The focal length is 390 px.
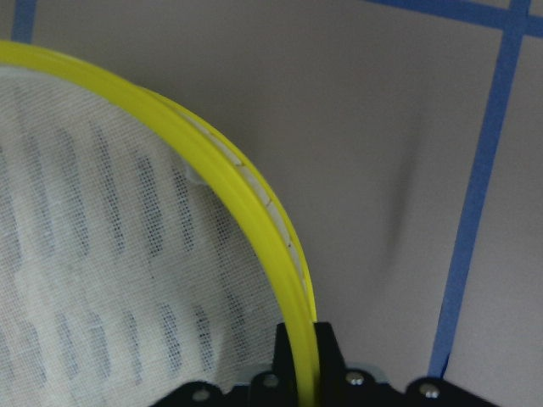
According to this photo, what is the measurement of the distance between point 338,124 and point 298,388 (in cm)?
12.1

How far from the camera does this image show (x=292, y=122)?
192 mm

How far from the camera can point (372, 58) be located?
0.620 feet

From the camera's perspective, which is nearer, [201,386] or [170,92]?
[201,386]

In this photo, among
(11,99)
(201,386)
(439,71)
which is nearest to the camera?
(201,386)

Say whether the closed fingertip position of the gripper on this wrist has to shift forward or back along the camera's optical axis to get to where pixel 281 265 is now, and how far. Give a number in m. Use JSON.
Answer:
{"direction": "back", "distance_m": 0.039}

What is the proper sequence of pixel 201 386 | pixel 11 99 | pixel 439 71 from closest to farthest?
pixel 201 386 < pixel 11 99 < pixel 439 71

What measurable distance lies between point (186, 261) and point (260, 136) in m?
0.073

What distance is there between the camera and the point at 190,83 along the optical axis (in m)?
0.190

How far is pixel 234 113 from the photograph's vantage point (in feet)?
0.629

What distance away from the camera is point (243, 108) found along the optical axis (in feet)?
0.628

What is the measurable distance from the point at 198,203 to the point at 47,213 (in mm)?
61

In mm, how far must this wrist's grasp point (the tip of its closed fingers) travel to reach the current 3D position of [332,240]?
57

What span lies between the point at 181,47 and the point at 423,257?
158 millimetres

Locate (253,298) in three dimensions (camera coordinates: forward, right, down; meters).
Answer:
(0.152, -0.009, 0.038)

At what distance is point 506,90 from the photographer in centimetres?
19.0

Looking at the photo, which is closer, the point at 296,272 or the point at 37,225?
the point at 296,272

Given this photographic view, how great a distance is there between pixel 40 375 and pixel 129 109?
0.123m

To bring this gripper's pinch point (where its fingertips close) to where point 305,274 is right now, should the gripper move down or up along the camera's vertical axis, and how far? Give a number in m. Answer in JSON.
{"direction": "up", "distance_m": 0.025}

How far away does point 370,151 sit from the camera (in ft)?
0.633

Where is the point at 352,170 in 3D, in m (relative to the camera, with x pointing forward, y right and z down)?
(0.194, 0.037, -0.015)

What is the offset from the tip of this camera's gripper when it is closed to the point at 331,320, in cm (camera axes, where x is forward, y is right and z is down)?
(4.1, 1.7, 0.1)

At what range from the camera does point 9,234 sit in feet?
0.509

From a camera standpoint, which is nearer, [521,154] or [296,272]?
[296,272]

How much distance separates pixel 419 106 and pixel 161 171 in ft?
0.413

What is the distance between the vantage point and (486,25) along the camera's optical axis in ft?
0.614

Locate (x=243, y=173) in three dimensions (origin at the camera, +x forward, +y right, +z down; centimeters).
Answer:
(12.2, -1.0, -0.9)
